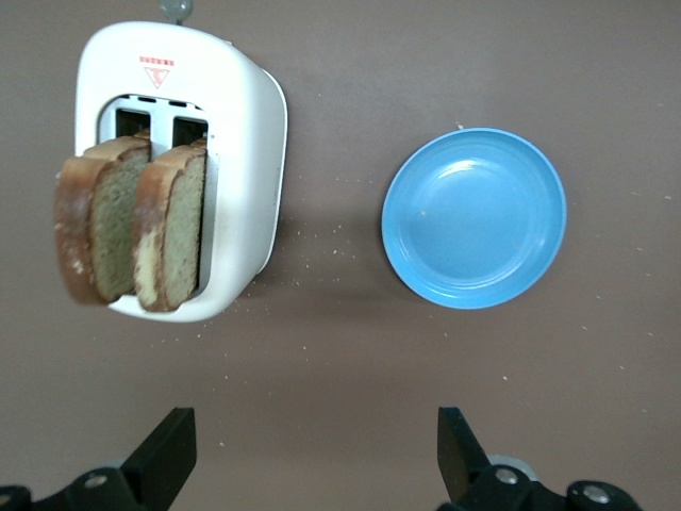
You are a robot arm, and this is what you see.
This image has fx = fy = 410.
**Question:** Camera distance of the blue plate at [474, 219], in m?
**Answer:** It's 0.463 m away.

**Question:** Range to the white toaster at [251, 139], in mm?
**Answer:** Estimated at 305 mm.

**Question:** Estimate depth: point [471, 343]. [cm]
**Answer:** It's roughly 50.7 cm from the lens.

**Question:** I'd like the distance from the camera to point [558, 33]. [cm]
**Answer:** 42.0 cm or so.

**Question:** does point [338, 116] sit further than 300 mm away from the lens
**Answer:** Yes

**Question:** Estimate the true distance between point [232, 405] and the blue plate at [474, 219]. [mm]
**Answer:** That's roughly 378 mm.

